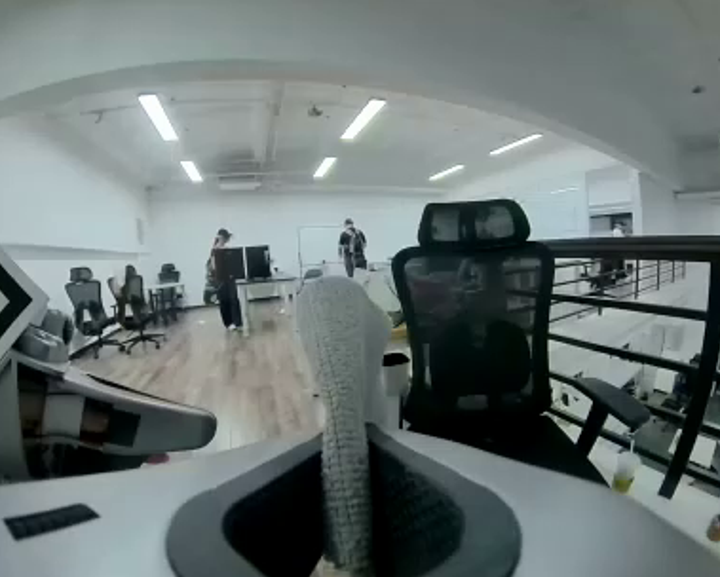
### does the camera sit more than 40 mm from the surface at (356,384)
yes

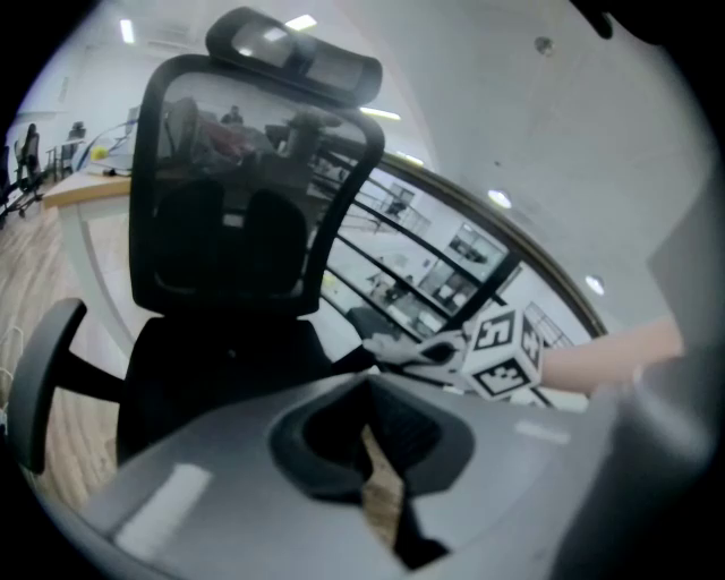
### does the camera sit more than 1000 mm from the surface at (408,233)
no

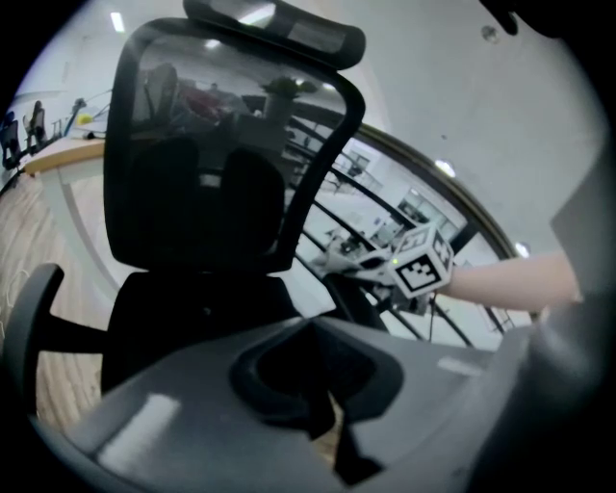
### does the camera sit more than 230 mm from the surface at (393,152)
yes

